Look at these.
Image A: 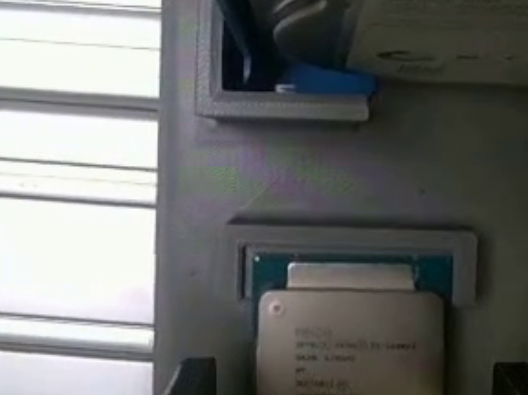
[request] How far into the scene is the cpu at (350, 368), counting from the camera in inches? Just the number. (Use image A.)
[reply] 6.4
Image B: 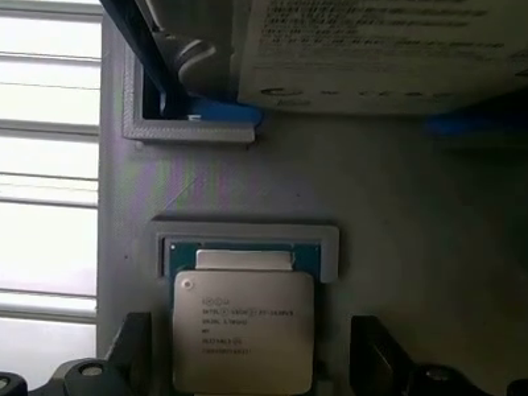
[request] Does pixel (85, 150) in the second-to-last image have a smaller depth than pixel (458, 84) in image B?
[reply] No
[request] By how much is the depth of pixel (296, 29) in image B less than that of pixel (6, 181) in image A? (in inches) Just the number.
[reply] 4.5
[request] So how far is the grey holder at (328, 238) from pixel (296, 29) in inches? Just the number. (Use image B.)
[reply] 3.7
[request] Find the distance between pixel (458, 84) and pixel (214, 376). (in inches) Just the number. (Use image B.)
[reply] 4.1
